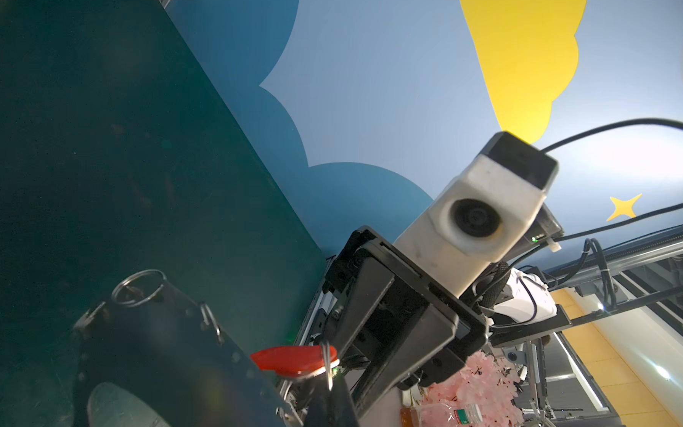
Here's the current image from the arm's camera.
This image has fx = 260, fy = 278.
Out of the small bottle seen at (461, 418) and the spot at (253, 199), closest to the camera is the spot at (253, 199).
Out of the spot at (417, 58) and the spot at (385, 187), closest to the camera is the spot at (417, 58).
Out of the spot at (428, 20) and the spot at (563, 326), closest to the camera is the spot at (563, 326).
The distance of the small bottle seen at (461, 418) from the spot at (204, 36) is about 110 cm.
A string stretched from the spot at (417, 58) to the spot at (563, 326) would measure 52 cm.
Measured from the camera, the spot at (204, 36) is 61 cm away.
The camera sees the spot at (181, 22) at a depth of 59 cm.
